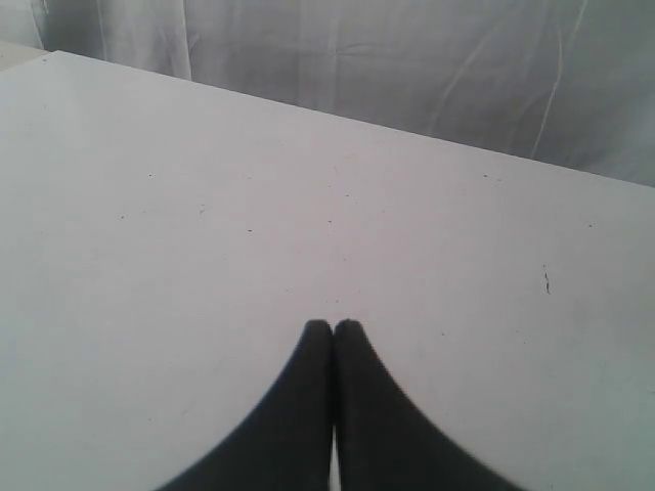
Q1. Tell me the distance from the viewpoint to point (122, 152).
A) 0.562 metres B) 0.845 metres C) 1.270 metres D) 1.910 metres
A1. A

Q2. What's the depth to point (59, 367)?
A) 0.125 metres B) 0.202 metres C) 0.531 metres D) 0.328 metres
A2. D

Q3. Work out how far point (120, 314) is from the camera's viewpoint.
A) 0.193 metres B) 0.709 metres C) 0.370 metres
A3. C

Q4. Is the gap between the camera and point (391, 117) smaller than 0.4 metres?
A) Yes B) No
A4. B

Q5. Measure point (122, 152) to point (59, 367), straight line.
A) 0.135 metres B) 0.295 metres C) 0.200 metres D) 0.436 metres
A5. B

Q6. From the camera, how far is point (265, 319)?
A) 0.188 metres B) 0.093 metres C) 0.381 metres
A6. C

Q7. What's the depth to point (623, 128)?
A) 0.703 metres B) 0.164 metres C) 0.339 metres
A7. A

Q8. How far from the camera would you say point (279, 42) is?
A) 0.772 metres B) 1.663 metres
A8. A

